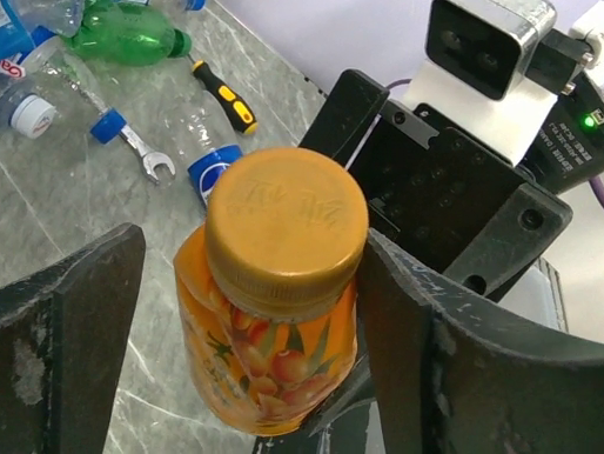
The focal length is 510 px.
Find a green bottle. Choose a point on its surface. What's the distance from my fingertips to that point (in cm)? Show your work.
Where the fingertips would meet: pixel (246, 234), depth ~ 14.9 cm
Green bottle: pixel (128, 35), depth ~ 49.3 cm
Ahead = object depth - fingertip depth = 49.3 - 14.9 = 34.4 cm
Right of the fingertips ~ -12.9 cm
Down from the fingertips ~ -15.3 cm
Straight-line distance = sqrt(ahead**2 + right**2 + down**2) = sqrt(34.4**2 + (-12.9)**2 + (-15.3)**2) = 39.8 cm
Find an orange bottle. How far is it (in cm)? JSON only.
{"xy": [267, 260], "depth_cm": 11.6}
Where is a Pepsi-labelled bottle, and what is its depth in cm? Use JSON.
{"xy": [201, 131], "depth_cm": 53.7}
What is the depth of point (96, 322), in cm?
10.4
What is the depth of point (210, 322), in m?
0.143
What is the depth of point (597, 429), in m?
0.043
